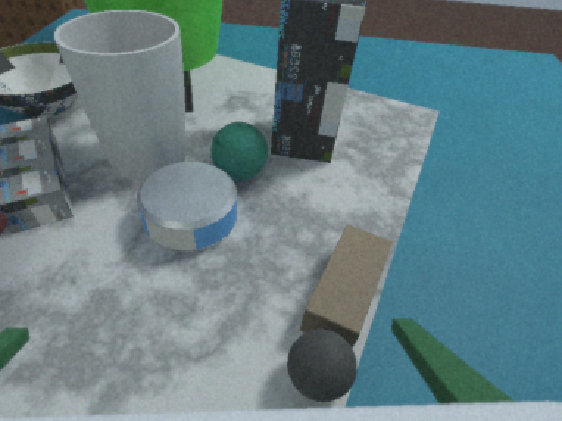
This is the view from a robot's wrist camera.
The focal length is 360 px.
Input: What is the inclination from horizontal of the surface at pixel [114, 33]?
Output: 88°.
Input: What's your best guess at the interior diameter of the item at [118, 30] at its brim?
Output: 92 millimetres.
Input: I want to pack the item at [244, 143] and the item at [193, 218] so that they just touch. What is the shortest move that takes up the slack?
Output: 7 millimetres.
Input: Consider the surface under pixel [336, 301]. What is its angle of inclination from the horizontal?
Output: 0°.
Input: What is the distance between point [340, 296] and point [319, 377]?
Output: 62 millimetres.
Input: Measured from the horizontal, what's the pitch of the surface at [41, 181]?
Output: 0°.
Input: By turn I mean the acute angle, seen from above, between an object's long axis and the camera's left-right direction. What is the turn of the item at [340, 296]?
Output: 65°.
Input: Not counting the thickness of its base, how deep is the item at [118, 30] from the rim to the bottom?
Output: 119 millimetres.
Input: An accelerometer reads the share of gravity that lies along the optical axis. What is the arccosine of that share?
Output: 46°.
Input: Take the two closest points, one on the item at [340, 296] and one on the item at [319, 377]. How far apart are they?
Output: 4 millimetres.
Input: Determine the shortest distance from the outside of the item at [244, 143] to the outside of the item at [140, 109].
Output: 32 millimetres.
